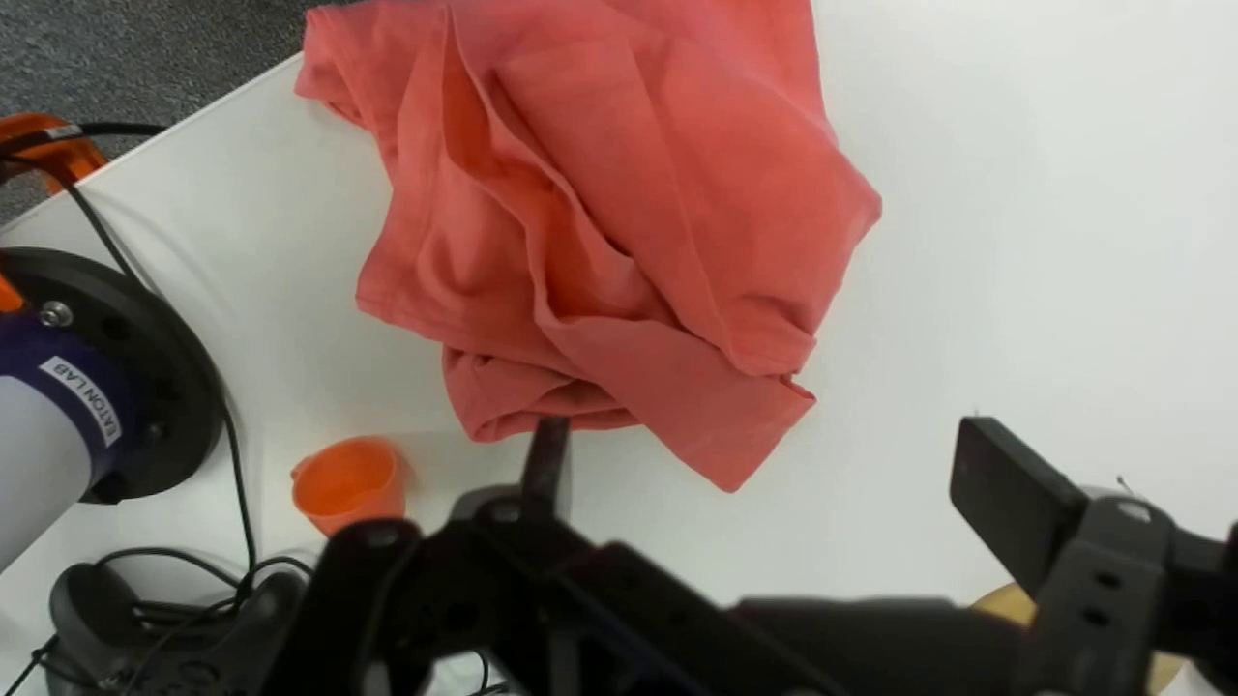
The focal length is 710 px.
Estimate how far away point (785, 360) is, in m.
0.30
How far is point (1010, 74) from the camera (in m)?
0.33
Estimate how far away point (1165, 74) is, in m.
0.33
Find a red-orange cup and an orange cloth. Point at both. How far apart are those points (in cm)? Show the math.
Red-orange cup: at (350, 477), depth ~ 41.5 cm
Orange cloth: at (633, 211), depth ~ 25.9 cm
Difference across the image ~ 20.6 cm
Depth difference = 41.5 - 25.9 = 15.6 cm
Total distance = sqrt(difference across the image**2 + depth difference**2) = sqrt(20.6**2 + 15.6**2) = 25.8 cm
